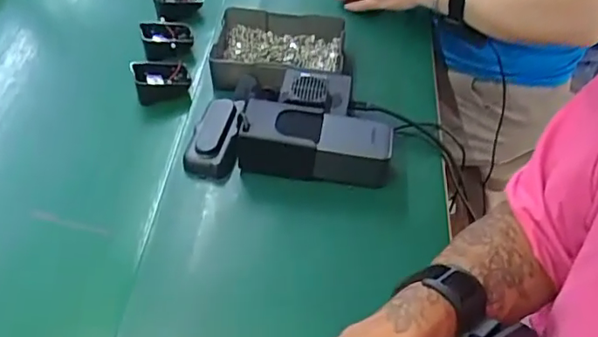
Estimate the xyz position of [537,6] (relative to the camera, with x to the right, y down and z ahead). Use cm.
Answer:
(28.8, -19.6, 68.2)

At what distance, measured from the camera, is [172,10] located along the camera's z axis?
79.3 centimetres

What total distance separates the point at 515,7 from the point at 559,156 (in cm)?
35.0

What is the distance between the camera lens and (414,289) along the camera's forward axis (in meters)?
0.363

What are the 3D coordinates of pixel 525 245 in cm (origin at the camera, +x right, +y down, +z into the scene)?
(16.5, 5.6, 41.0)

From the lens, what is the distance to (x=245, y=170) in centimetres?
61.4

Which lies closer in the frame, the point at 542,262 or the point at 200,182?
the point at 542,262

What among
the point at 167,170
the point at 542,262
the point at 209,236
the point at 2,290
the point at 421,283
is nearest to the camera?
the point at 421,283

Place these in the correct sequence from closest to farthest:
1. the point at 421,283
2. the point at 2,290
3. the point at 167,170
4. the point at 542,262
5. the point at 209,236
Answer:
the point at 421,283, the point at 542,262, the point at 209,236, the point at 167,170, the point at 2,290

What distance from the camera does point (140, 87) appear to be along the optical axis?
2.210ft

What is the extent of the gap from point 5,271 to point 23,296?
0.043 meters

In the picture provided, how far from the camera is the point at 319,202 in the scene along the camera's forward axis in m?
0.598

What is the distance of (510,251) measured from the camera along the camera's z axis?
1.322ft

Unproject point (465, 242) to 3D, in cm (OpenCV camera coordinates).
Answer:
(12.2, 5.4, 41.1)

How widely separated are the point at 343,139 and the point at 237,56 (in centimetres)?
24.2

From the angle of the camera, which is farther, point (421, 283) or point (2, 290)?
point (2, 290)

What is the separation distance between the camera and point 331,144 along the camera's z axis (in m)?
0.566

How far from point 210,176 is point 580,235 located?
36.7 cm

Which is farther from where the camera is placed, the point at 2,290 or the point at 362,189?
the point at 2,290

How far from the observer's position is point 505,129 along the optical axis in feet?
2.870

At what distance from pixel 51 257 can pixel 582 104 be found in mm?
619

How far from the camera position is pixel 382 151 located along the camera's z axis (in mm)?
568

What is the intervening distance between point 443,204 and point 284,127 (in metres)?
0.187
